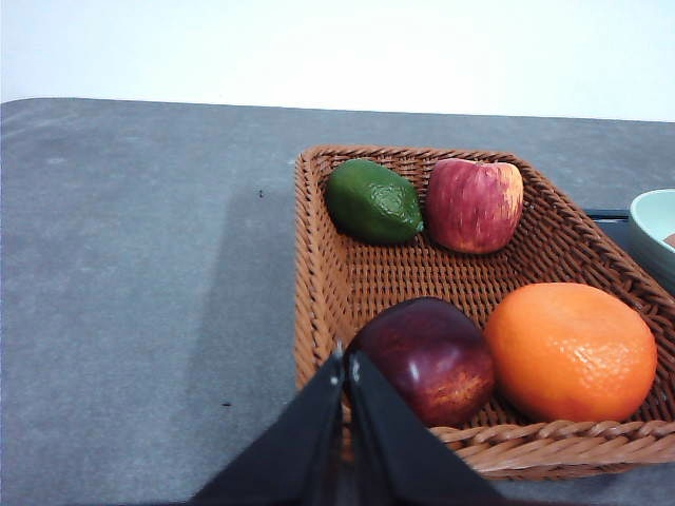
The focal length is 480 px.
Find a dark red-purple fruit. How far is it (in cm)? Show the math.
Pixel: (427, 359)
Opposite edges: (386, 309), (481, 406)
Size in pixels = sqrt((481 - 386)^2 + (406 - 309)^2) = 136 px
Actual size: about 5.9 cm
Depth = focal length * actual size / size in pixels = 480 * 5.9 / 136 = 20.8 cm
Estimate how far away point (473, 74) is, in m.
0.708
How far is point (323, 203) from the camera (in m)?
0.359
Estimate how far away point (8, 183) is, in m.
0.444
